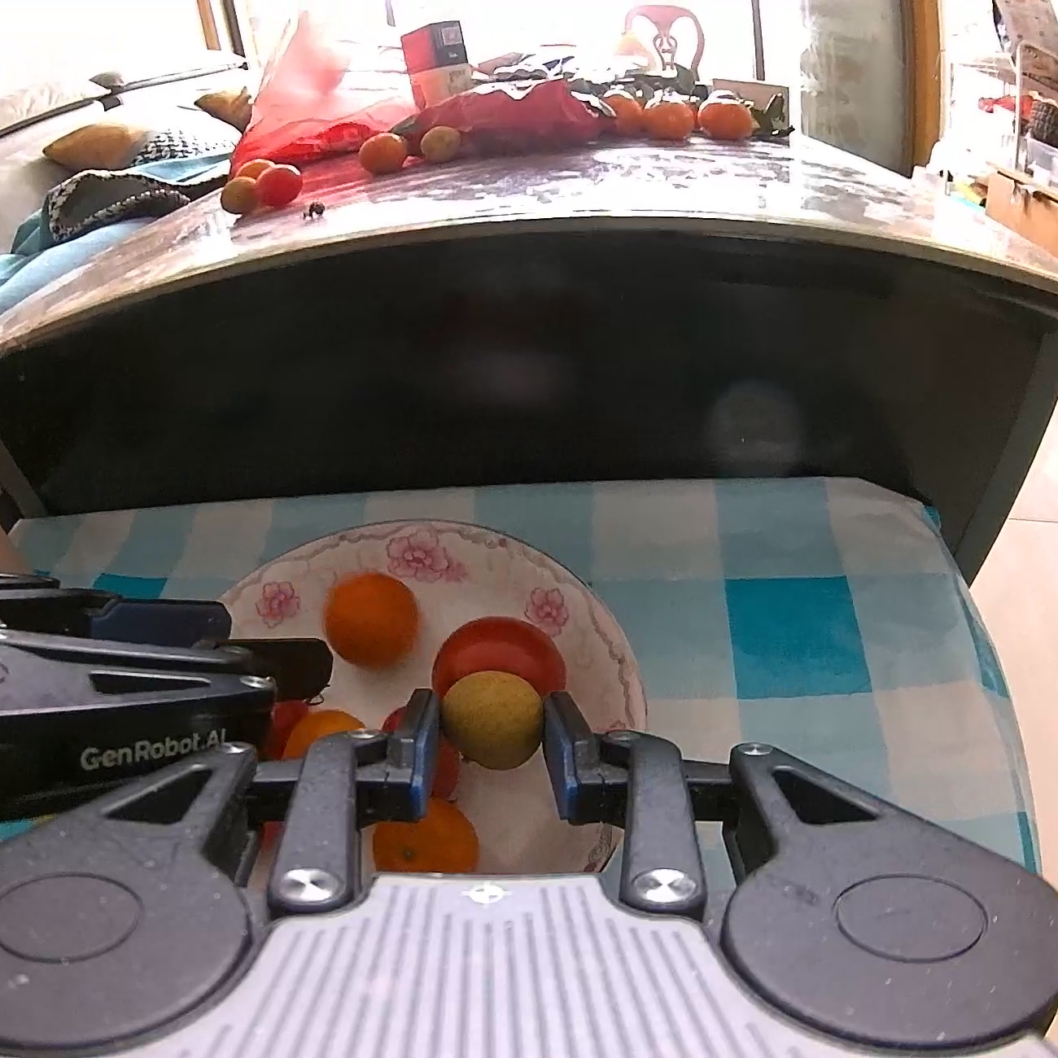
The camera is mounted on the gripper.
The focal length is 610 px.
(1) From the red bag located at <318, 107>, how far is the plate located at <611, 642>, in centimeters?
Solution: My estimate is 64.6 centimeters.
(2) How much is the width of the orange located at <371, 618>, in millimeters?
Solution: About 37 millimeters across.
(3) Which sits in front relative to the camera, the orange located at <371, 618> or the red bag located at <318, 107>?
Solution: The orange sits closer.
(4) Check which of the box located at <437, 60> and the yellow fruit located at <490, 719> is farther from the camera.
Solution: It's the box.
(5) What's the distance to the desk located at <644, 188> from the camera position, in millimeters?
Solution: About 207 millimeters from the camera.
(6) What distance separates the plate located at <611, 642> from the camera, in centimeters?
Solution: Roughly 19.5 centimeters from the viewpoint.
